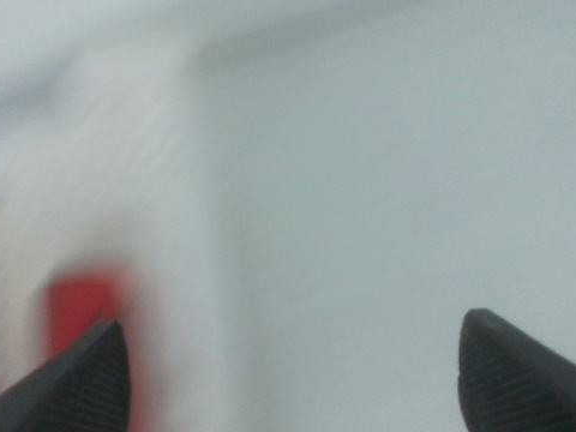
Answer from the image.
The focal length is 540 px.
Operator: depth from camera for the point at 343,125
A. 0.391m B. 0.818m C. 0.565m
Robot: A
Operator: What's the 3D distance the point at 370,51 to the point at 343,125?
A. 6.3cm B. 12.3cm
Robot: A
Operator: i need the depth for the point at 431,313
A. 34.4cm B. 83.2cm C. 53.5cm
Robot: A
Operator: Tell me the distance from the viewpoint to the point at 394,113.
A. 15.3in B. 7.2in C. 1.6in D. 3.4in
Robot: A
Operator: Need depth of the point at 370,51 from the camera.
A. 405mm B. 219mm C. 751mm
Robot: A
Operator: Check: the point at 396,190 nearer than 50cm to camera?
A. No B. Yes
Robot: B
